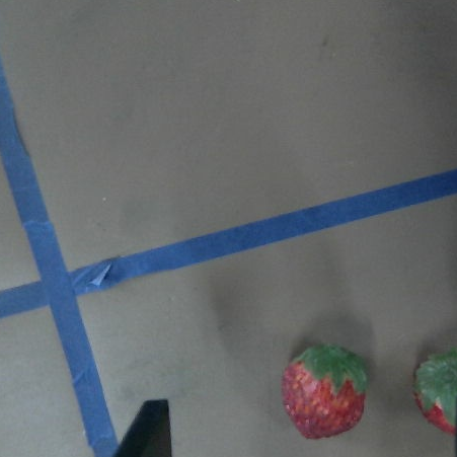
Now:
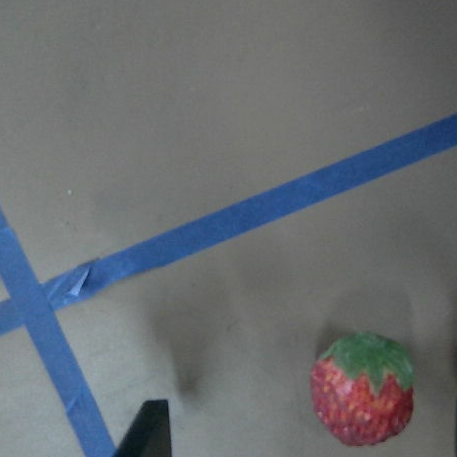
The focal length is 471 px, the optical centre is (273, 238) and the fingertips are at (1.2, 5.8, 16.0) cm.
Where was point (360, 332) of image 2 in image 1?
[328, 344]
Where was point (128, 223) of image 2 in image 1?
[148, 231]
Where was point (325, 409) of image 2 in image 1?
[292, 403]
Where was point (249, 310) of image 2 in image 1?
[239, 315]
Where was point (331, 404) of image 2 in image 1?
[298, 399]
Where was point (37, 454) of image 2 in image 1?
[43, 416]
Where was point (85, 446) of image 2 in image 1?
[85, 413]
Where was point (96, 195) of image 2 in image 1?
[126, 204]
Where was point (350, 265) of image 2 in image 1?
[326, 289]
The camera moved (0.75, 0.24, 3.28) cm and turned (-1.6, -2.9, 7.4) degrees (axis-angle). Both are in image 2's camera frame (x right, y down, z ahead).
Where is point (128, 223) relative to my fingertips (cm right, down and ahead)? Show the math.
In image 1: (148, 231)
Lens distortion: small
Corrected for the turn = (148, 231) rotated by (1.6, 2.9, -7.4) degrees = (172, 232)
Disparity in x = 172 - 128 = 44 px
Pixels from centre = 172 - 273 = -101 px
Depth = (focal length × move right - pixels from centre × move ahead) / disparity = (471 × 0.75 - (-101) × 3.28) / 44 = (353.25 - (-331.28)) / 44 = 684.53 / 44 = 15.6 cm
Right of the camera = (x - centre x) × depth / focal length = (128 - 273) × 15.6 / 471 = -4.8 cm
Down from the camera = (y - centre y) × depth / focal length = (223 - 238) × 15.6 / 471 = -0.5 cm
Offset = (right, down, depth) - fingertips = (-4.8, -0.5, 15.6) - (1.2, 5.8, 16.0) = (-6.0, -6.3, -0.4) cm
Would closing now pinch that exact spot? no
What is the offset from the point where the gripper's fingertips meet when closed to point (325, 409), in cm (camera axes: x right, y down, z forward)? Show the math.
In image 1: (292, 403)
Lens distortion: small
Corrected for the turn = (292, 403) rotated by (1.6, 2.9, -7.4) degrees = (336, 384)
Disparity in y = 384 - 409 = -25 px
Pixels from centre = 384 - 238 = 146 px
Depth = (focal length × move down - pixels from centre × move ahead) / disparity = (471 × 0.24 - 146 × 3.28) / (-25) = (113.04 - 478.88) / (-25) = -365.84 / (-25) = 14.6 cm
Right of the camera = (x - centre x) × depth / focal length = (325 - 273) × 14.6 / 471 = 1.6 cm
Down from the camera = (y - centre y) × depth / focal length = (409 - 238) × 14.6 / 471 = 5.3 cm
Offset = (right, down, depth) - fingertips = (1.6, 5.3, 14.6) - (1.2, 5.8, 16.0) = (0.4, -0.5, -1.4) cm
Would closing now pinch that exact spot? yes
